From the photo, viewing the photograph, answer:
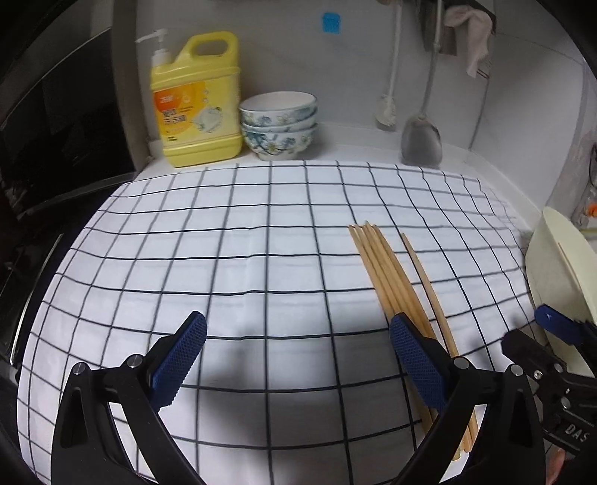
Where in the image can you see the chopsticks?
(388, 272)

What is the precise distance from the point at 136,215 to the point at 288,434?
287mm

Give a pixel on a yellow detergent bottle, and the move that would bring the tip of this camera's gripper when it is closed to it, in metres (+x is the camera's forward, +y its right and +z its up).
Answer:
(198, 105), offset (0.128, -0.144, 0.243)

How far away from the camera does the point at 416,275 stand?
19.5cm

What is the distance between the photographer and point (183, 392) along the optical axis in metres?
0.117

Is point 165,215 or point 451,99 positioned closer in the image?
point 165,215

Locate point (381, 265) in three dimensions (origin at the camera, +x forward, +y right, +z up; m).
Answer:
(0.200, 0.075, -0.014)

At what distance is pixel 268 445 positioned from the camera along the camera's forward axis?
9.9 cm

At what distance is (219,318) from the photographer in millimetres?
160

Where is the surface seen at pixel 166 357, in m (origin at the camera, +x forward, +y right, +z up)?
(0.068, -0.049, -0.040)

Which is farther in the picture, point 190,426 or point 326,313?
point 326,313

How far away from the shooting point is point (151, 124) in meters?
0.327

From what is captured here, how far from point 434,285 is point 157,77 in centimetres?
43.4

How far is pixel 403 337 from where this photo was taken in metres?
0.093

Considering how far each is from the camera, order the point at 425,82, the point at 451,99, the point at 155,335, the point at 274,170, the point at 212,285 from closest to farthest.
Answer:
the point at 155,335 → the point at 212,285 → the point at 274,170 → the point at 425,82 → the point at 451,99

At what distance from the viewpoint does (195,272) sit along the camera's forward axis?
0.620 ft

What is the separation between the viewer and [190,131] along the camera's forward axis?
0.935ft

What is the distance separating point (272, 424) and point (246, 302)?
0.094m

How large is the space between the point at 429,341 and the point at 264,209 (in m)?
0.211
